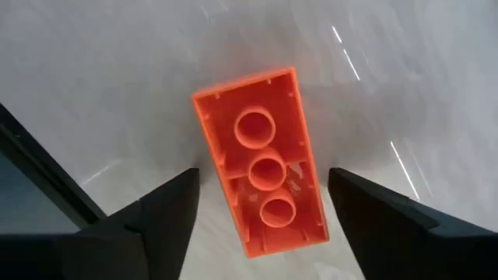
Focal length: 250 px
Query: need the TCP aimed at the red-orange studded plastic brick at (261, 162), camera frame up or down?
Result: up
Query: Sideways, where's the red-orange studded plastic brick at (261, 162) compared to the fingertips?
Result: 5 mm to the left
